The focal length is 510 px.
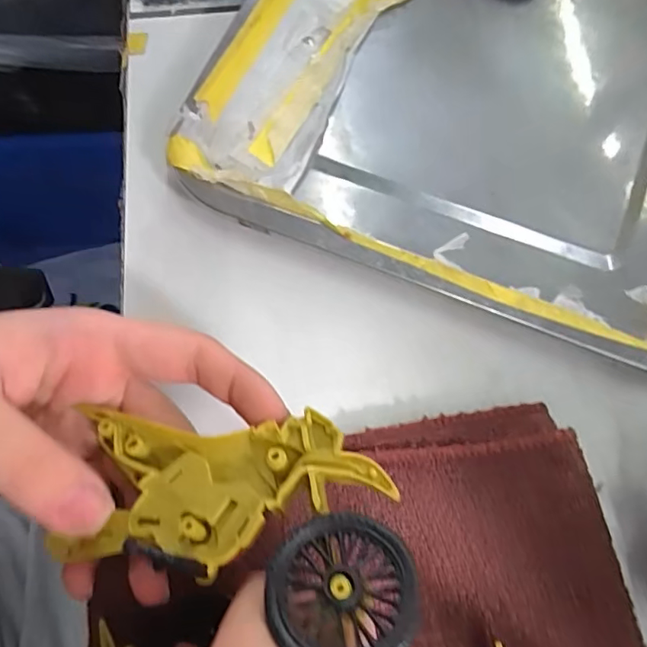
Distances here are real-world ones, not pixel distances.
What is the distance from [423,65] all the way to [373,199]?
90mm

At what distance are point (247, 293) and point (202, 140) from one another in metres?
0.072

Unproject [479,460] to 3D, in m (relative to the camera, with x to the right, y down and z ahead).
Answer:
(0.060, 0.054, 0.200)

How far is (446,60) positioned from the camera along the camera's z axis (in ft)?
0.959

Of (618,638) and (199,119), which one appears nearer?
(618,638)

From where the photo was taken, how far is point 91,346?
16.0 cm

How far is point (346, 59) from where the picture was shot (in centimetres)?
27.9

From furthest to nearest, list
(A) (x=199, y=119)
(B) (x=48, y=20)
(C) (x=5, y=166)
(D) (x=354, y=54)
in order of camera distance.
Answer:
(C) (x=5, y=166) → (B) (x=48, y=20) → (D) (x=354, y=54) → (A) (x=199, y=119)

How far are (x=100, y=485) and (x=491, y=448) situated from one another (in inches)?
5.56

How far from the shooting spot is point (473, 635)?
0.591 ft

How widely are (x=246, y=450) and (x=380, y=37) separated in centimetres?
23.7

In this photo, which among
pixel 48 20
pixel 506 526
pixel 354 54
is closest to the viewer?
pixel 506 526

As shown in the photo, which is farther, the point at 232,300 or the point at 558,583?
the point at 232,300

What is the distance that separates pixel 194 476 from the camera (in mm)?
151

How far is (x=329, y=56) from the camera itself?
0.919 ft

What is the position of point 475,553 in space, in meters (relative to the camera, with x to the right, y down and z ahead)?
(0.057, 0.087, 0.190)

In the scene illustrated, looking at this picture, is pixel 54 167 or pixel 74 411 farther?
pixel 54 167

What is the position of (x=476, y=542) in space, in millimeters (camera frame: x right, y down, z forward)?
(57, 83, 192)

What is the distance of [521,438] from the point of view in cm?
19.9

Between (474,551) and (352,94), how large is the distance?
22.2 centimetres

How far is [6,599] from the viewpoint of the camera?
0.975ft

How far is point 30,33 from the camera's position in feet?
1.617

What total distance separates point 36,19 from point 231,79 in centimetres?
35.9
